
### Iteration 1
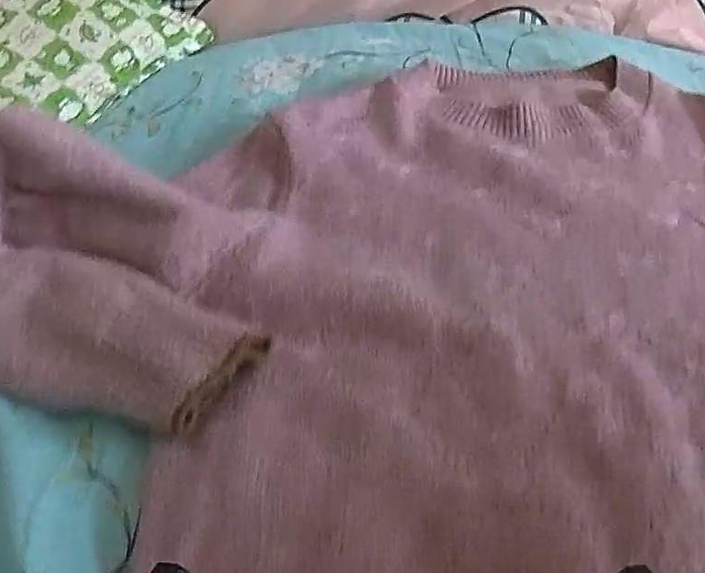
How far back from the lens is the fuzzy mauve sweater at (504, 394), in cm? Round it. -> approx. 21cm
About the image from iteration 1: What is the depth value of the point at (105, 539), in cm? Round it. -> approx. 18cm
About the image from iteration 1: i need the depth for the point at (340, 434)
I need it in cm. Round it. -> approx. 20cm

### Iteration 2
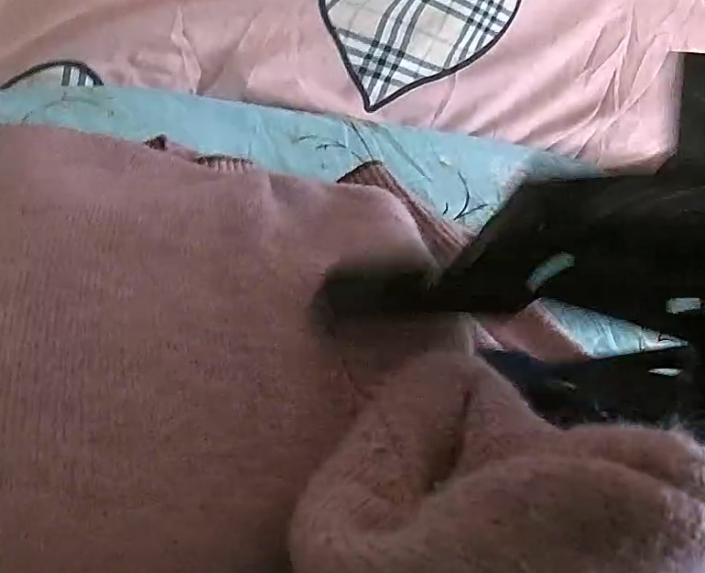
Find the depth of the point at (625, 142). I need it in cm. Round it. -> approx. 57cm
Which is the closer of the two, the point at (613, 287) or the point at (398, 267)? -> the point at (613, 287)
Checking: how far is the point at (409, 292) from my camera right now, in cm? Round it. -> approx. 14cm

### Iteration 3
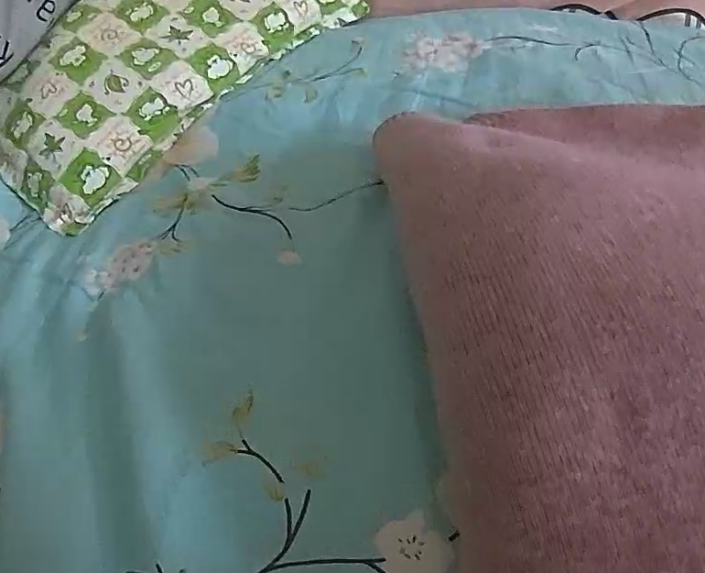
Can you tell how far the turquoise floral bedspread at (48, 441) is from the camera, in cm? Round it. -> approx. 22cm
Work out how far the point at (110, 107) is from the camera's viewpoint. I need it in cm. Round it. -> approx. 42cm
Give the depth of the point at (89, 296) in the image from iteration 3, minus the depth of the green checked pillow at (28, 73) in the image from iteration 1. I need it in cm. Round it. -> -13cm

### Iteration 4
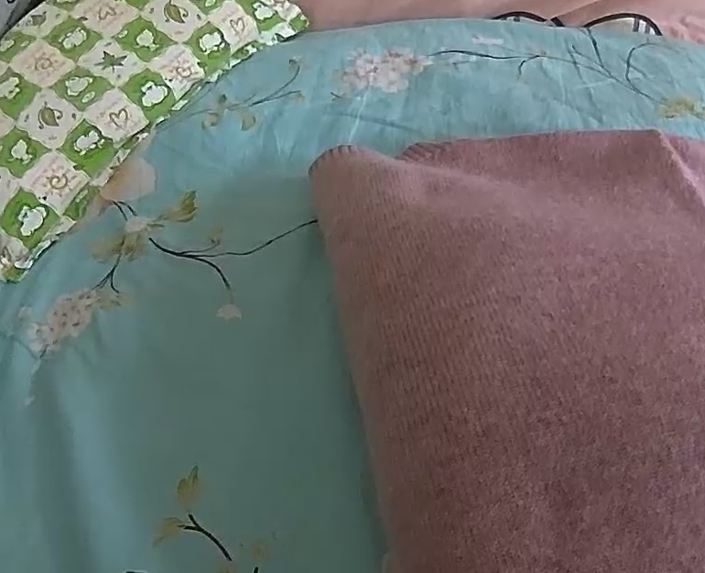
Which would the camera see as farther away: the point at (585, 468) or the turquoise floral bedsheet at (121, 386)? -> the turquoise floral bedsheet at (121, 386)
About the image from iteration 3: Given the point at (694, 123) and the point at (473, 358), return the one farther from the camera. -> the point at (694, 123)
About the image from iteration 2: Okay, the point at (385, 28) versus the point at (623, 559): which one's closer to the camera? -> the point at (623, 559)
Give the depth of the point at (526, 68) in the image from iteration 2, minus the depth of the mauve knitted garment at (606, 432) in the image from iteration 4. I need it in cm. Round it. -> 36cm
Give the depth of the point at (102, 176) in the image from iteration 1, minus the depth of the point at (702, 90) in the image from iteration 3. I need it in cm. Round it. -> -8cm
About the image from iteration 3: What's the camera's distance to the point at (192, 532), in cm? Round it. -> approx. 17cm
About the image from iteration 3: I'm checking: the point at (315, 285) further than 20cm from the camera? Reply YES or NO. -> YES
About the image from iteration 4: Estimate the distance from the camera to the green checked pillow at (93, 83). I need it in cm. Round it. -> approx. 42cm
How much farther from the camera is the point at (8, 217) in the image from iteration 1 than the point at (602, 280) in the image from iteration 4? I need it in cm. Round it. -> 12cm
